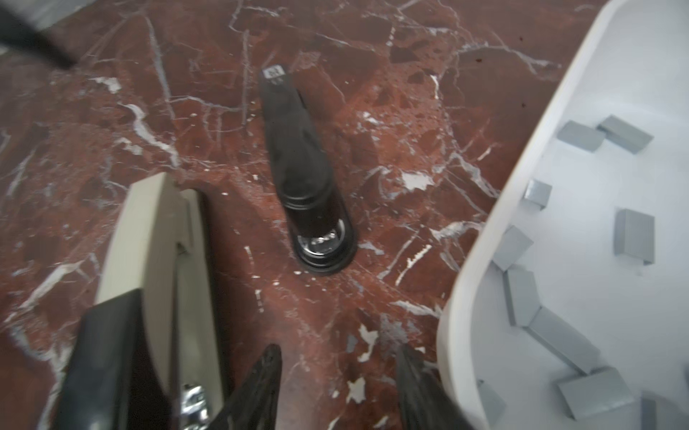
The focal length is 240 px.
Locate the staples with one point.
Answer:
[633,238]

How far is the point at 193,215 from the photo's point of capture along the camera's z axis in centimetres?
17.1

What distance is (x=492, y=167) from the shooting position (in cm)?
16.7

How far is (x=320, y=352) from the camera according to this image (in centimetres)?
13.4

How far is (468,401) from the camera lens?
6.2 centimetres

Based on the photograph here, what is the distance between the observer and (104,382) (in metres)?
0.086

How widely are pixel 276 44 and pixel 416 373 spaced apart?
299 millimetres

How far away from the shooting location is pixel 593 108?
0.530ft

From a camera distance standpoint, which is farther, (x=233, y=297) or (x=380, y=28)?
(x=380, y=28)

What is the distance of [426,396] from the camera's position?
6.6cm

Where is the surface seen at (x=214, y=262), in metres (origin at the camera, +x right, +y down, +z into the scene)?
(-0.082, 0.029, 0.164)

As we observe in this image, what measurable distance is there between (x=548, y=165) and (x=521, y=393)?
0.127 meters

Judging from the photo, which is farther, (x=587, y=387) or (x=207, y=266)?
(x=207, y=266)

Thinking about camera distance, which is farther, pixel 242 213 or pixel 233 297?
pixel 242 213

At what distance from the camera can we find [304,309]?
0.144 metres

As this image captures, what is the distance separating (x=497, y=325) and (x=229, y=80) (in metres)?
0.288

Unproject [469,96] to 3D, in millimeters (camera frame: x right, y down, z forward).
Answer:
(108, -91, 196)

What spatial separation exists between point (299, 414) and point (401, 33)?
0.985 ft
